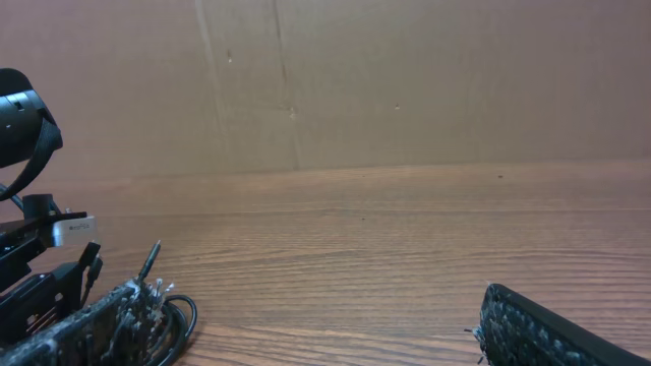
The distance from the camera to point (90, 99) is 66.1 centimeters.
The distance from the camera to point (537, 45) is 51.5 centimeters.
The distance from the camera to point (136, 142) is 68.8 centimeters.
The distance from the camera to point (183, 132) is 66.2 centimeters.
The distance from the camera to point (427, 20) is 52.3 centimeters.
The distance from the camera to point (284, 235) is 46.1 centimeters.
